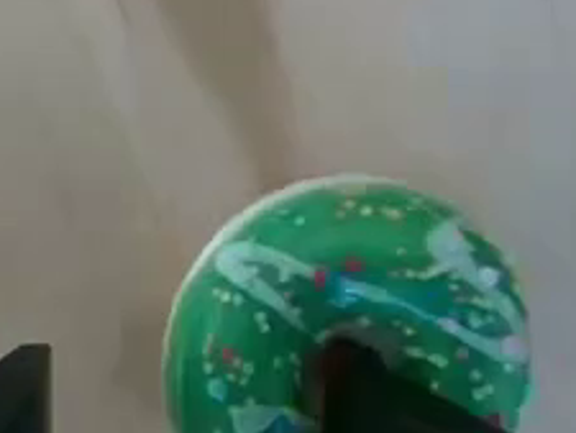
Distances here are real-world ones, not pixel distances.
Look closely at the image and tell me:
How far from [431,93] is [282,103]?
0.076 ft

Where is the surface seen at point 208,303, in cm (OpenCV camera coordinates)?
(-1.1, 1.1, 10.8)

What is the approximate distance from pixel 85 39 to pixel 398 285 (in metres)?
0.055

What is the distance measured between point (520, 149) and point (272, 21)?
0.044 metres

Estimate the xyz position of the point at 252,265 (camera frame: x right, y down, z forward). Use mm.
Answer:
(-5, 6, 109)

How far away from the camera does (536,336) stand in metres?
0.138

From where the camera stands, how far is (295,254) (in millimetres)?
109

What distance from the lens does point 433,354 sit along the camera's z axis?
11.4cm

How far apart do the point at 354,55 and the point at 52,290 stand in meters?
0.057

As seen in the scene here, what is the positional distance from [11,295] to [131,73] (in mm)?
37

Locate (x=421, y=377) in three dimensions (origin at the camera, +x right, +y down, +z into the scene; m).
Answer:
(0.017, 0.021, 0.113)

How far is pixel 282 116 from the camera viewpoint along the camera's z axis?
0.126 meters

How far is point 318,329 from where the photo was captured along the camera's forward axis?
0.110 metres

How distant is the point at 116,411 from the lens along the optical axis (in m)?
0.118

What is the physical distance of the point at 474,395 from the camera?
0.379ft

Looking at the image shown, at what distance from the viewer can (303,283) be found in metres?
0.109

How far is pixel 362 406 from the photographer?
93 mm

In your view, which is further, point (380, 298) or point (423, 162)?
point (423, 162)

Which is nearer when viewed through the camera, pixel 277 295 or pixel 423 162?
pixel 277 295

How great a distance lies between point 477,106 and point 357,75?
0.020 meters
